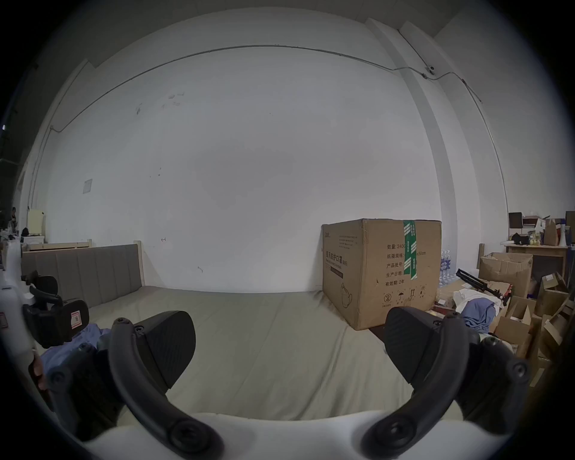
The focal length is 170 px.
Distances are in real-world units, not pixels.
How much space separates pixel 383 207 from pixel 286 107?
1.209 meters

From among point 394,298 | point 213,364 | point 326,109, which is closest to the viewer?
point 213,364

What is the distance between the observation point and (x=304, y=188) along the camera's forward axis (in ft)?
4.112

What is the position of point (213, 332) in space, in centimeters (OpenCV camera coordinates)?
(-32.2, 44.8, 61.9)

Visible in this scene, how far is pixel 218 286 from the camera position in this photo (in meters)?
1.183

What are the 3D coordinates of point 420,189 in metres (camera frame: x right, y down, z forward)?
(1.356, -0.418, 1.368)

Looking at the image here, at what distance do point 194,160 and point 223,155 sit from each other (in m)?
0.253

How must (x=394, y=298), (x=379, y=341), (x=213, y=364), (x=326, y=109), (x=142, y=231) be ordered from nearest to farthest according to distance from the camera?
(x=213, y=364), (x=379, y=341), (x=394, y=298), (x=142, y=231), (x=326, y=109)

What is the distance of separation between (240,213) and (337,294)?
2.809 ft

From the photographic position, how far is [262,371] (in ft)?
1.353

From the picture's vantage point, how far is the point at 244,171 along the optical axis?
3.991ft

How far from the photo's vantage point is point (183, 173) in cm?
117.2

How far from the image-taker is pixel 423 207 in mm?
1369

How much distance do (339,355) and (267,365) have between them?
251 mm

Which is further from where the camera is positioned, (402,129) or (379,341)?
(402,129)

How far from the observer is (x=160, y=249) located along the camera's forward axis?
3.747 ft

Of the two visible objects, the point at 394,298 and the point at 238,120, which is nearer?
the point at 394,298

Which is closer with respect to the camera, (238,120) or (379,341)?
(379,341)

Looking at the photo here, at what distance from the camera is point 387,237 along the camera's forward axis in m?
0.654

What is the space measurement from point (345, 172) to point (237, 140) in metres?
0.910

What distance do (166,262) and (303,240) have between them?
111.3 centimetres

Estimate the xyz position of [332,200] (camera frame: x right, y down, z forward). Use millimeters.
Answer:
(348, -232, 1270)

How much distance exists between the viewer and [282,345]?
55.9cm
